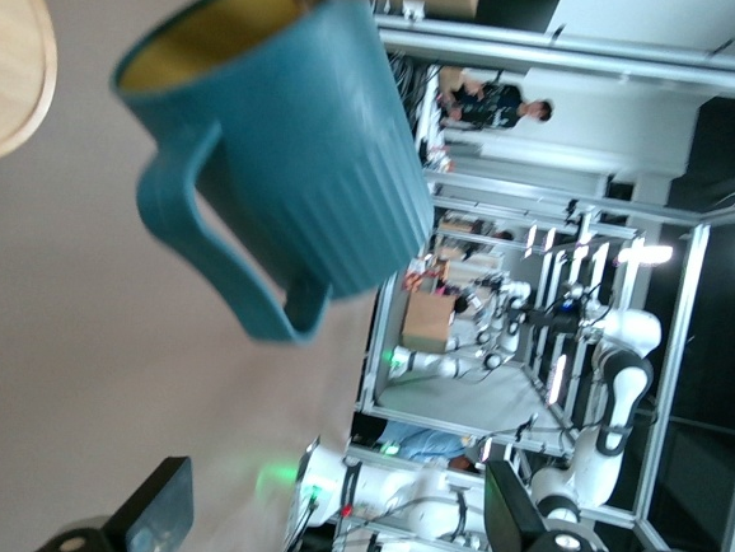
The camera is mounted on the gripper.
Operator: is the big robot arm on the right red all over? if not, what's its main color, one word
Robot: White
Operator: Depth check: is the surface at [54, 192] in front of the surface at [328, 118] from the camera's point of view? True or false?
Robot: false
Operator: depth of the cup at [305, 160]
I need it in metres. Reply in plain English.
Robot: In camera coordinates, the cup at [305, 160] has a depth of 0.142 m.
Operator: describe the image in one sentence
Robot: A sideways wrist-camera view of a ribbed teal mug with a yellow inside and part of a round wooden item on a pale surface, with white robot arms, metal frames and people in the background.
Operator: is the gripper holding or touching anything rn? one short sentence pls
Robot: No, the gripper's jaws look open and empty.
